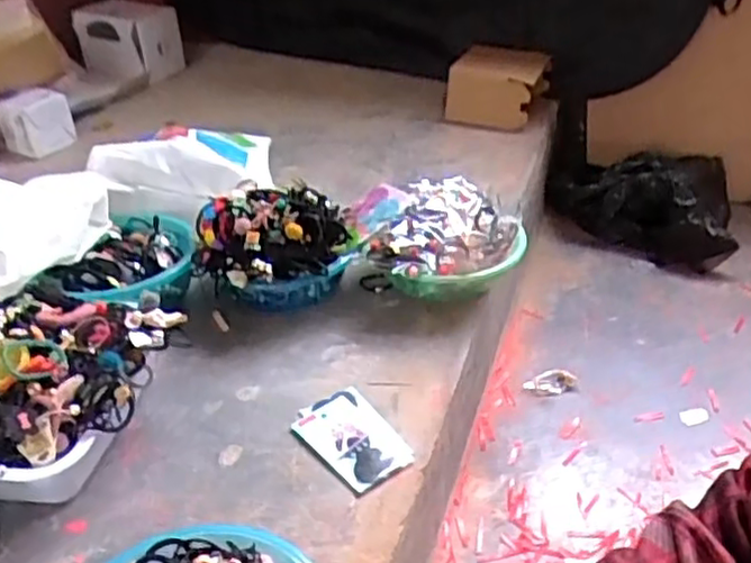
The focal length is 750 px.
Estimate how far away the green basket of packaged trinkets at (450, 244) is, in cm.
111.7
